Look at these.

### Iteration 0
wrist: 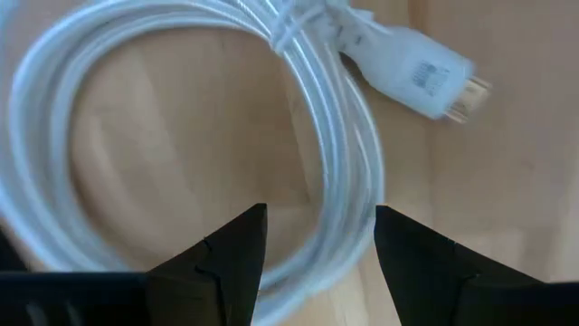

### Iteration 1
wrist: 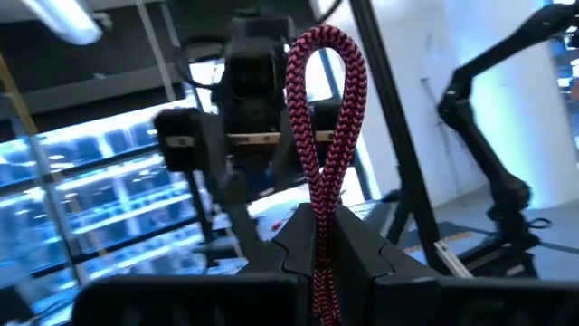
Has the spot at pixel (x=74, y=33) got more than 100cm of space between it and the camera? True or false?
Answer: True.
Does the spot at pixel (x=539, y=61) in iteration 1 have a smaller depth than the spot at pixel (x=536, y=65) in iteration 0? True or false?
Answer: False.
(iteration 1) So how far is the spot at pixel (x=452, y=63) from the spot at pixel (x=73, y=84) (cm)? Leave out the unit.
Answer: 382.9
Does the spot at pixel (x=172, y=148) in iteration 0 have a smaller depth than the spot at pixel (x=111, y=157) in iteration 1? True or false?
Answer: True.
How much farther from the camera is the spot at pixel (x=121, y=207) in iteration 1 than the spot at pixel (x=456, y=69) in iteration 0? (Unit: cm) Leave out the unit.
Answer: 286.2
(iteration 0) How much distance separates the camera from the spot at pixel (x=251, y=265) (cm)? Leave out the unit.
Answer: 8.1
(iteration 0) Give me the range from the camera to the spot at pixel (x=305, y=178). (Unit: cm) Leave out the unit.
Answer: 11.3
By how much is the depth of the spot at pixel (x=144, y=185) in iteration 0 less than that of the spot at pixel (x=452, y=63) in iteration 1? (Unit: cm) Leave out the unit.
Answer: 307.5
